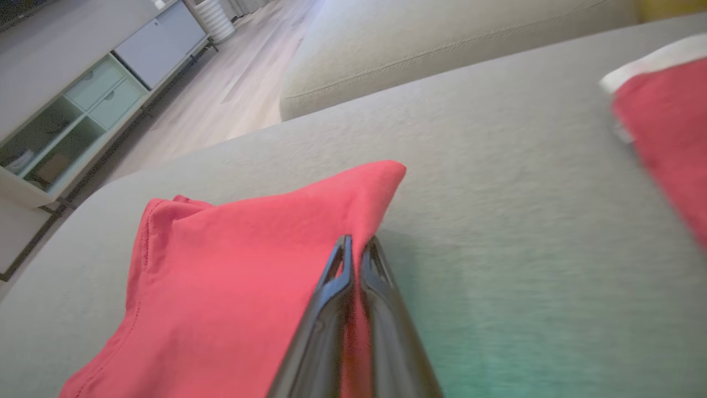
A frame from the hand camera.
estimated 3D distance, pixel (266, 26) to pixel (200, 266) ... 288.9 centimeters
depth of pixel (588, 279) ... 11.6 centimeters
pixel (645, 182) distance from lens ... 12.9 centimeters
camera range gap pixel (644, 34) over pixel (600, 379) ... 11.1 centimeters
